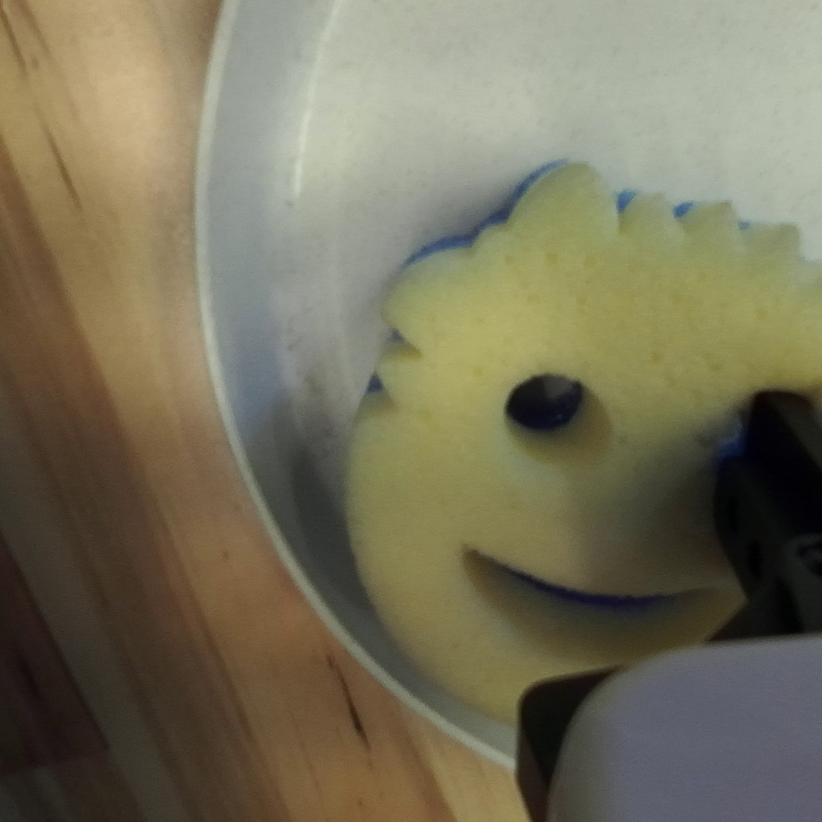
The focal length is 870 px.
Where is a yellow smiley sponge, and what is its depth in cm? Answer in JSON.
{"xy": [598, 327], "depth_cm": 14.2}
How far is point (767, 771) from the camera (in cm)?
6.7
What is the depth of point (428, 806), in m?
0.228
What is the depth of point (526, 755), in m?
0.096
